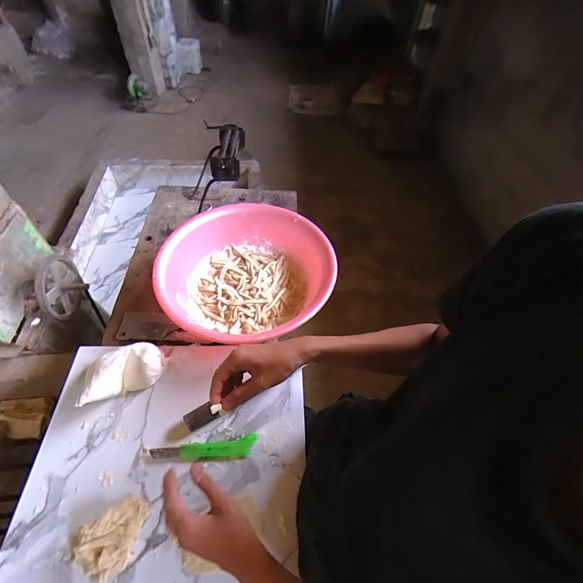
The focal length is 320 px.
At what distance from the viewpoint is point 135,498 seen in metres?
0.547

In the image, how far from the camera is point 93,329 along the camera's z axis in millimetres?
1177

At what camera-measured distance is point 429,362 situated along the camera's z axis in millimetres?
341

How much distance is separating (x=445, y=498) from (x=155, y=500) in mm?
511

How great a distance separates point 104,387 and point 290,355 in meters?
0.407

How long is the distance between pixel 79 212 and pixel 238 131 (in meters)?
1.576

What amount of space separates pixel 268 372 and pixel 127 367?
0.365 metres

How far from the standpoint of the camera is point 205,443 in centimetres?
59.6

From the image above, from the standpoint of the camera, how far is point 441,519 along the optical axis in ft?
0.788

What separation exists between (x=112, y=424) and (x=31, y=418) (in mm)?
546

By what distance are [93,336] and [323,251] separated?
0.915m

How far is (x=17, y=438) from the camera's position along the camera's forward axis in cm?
92.3

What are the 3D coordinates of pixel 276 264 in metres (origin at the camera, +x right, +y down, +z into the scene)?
(-0.042, -0.076, 0.881)

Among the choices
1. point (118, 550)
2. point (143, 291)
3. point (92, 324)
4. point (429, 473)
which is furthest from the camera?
point (92, 324)

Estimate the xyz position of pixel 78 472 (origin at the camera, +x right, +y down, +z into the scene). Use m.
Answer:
(-0.382, 0.324, 0.568)

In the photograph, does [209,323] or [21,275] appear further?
[21,275]

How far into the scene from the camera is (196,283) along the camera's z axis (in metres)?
0.838

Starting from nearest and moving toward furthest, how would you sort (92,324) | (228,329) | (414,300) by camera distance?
(228,329) → (92,324) → (414,300)

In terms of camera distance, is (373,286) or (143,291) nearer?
(143,291)

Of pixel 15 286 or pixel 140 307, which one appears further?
pixel 15 286

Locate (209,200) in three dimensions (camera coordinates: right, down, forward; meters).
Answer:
(-0.278, -0.307, 1.073)

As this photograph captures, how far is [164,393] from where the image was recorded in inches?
25.46

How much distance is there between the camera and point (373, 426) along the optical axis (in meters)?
0.390
